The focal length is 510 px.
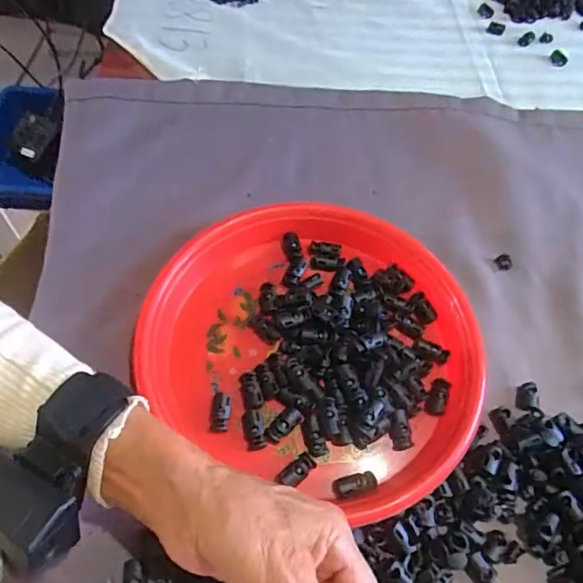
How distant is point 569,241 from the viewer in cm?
47.2

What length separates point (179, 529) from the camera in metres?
0.244

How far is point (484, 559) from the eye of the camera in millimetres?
335

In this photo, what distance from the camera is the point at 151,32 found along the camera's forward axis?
0.616m

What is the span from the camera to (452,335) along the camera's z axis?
16.36 inches

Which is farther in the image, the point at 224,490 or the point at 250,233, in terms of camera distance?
the point at 250,233

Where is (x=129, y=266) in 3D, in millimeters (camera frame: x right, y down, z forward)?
(-146, -23, 459)

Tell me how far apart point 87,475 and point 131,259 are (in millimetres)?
237

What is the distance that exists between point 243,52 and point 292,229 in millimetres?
284

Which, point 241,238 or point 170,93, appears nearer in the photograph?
point 241,238

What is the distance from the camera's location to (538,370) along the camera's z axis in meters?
0.413

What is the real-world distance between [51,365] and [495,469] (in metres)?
0.296

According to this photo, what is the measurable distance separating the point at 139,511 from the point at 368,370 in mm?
185

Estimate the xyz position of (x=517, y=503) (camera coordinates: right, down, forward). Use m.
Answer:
(0.160, 0.150, 0.360)

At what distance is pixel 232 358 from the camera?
1.310 feet

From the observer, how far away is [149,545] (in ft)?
1.085

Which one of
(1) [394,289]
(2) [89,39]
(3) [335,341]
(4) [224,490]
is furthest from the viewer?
(2) [89,39]

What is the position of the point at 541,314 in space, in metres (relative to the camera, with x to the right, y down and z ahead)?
(0.216, 0.020, 0.439)

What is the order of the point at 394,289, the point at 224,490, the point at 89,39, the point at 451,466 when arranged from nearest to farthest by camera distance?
the point at 224,490 < the point at 451,466 < the point at 394,289 < the point at 89,39

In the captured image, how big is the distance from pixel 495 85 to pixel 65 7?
68.2cm

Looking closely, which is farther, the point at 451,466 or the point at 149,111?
the point at 149,111

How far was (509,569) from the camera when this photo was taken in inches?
13.29
